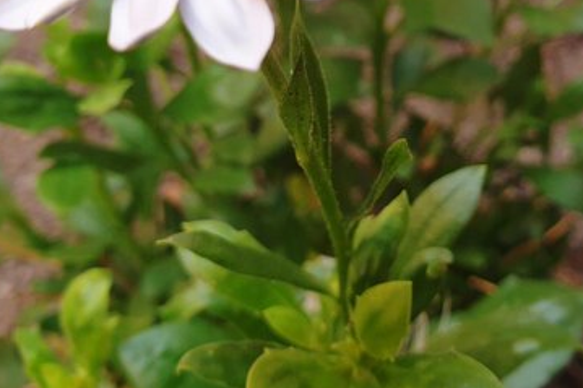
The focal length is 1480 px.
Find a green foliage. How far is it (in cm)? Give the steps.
Position in the image: (241, 254)
Edges: (179, 232), (325, 288)
Span in the image = √((325 − 179)² + (288 − 232)²) = 156 px
Physical span ≈ 2.2 cm
Depth = focal length × physical span / span in the image = 1480 × 2.2 / 156 = 20.9 cm
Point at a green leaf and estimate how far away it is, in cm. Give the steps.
Position in the image: (307, 107)
Edges: (297, 4), (319, 195)
Span in the image = √((319 − 297)² + (195 − 4)²) = 192 px
Physical span ≈ 2.5 cm
Depth = focal length × physical span / span in the image = 1480 × 2.5 / 192 = 19.3 cm
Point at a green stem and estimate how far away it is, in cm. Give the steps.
Position in the image: (317, 185)
Edges: (272, 52), (349, 312)
Span in the image = √((349 − 272)² + (312 − 52)²) = 271 px
Physical span ≈ 3.7 cm
Depth = focal length × physical span / span in the image = 1480 × 3.7 / 271 = 20.2 cm
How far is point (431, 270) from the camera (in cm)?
22.4
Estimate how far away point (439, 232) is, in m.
0.24
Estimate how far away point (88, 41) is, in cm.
28.0
